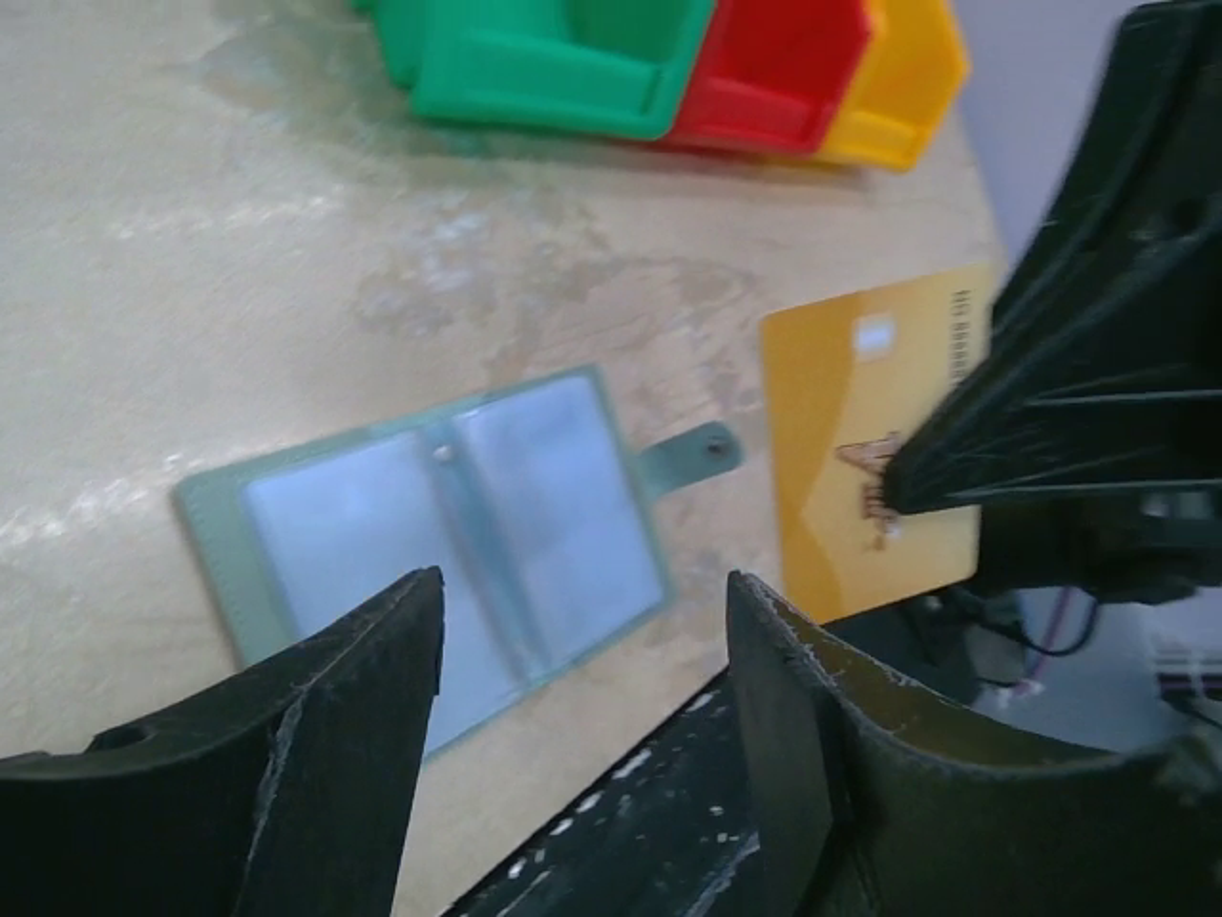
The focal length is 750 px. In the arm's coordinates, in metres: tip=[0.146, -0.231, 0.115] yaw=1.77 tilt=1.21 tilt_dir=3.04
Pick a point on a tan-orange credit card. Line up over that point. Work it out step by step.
Tan-orange credit card: at (860, 367)
Where the gripper would land: (378, 616)
Gap right in the picture ≈ 0.046 m
Gap up in the picture ≈ 0.048 m
Picture right, in the arm's axes = (cos(yaw), sin(yaw)) = (cos(1.77), sin(1.77)) = (-0.198, 0.980)
Picture up, in the arm's axes = (-sin(yaw), cos(yaw)) = (-0.980, -0.198)
Move = gap right · picture right + gap up · picture up = 0.046 · (-0.198, 0.980) + 0.048 · (-0.980, -0.198) = (-0.056, 0.036) m
Target = tip + move = (0.146, -0.231) + (-0.056, 0.036) = (0.090, -0.195) m
Length of the move = √((-0.056)² + 0.036²) = 0.067 m
Lined up before moving (within 0.02 m)? 0.067 ≥ 0.02, so no
